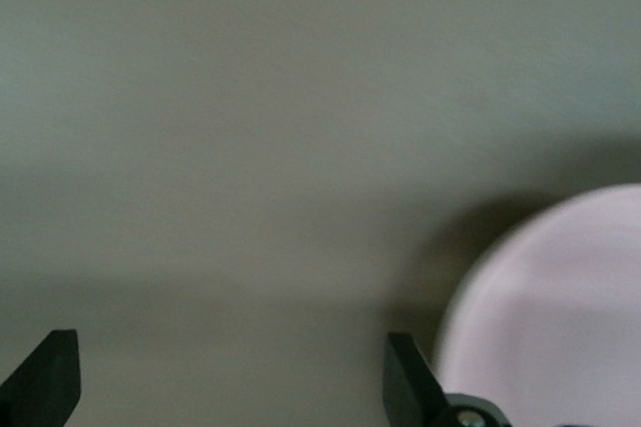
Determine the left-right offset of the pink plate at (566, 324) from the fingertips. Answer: 17.6cm right.
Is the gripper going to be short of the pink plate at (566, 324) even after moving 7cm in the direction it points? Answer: Yes.
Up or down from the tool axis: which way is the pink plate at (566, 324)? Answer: Down.
